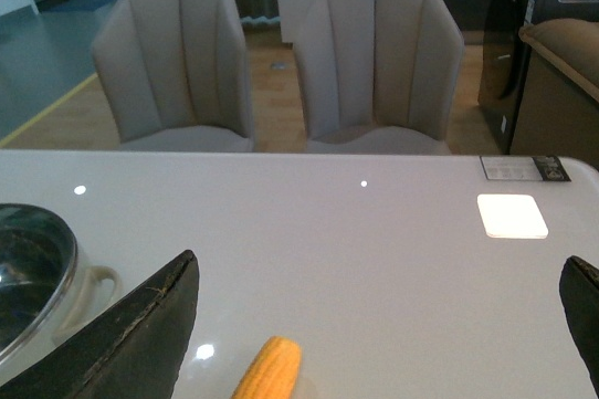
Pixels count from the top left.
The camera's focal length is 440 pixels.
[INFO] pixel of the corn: (261,386)
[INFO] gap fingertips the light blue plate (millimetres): Not visible
